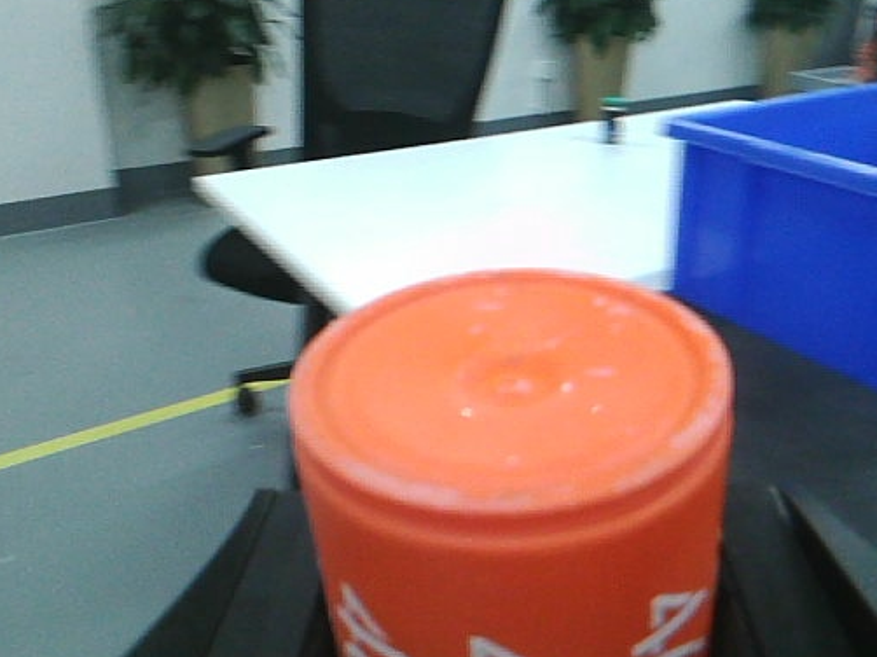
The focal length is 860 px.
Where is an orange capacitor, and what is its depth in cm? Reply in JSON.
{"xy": [511, 512], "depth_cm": 7.1}
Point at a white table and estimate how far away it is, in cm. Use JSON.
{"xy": [463, 207], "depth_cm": 144.0}
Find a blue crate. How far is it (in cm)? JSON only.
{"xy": [862, 250], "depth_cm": 64.3}
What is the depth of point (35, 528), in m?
1.883
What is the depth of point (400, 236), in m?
1.302
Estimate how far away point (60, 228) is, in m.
3.477
